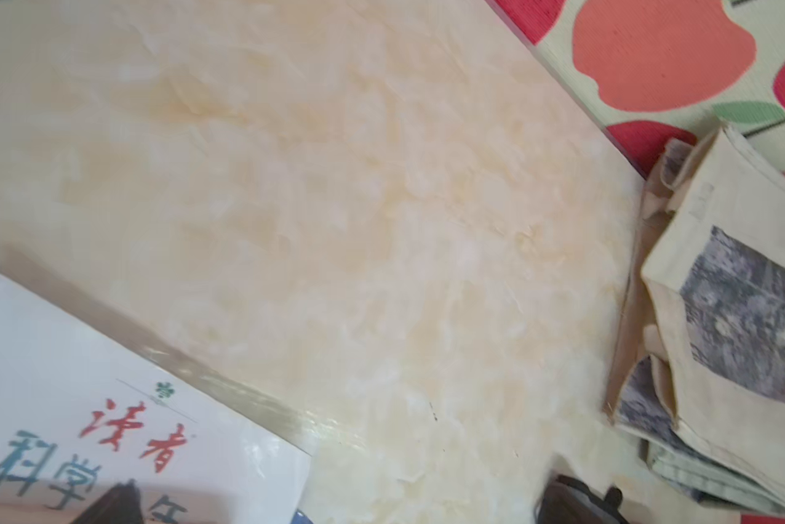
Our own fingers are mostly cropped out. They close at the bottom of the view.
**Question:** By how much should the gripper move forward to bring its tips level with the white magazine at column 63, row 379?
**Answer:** 8.5 cm.

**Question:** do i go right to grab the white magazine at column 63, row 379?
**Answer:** No.

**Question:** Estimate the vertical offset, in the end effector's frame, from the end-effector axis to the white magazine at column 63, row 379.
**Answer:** Down 4.0 cm.

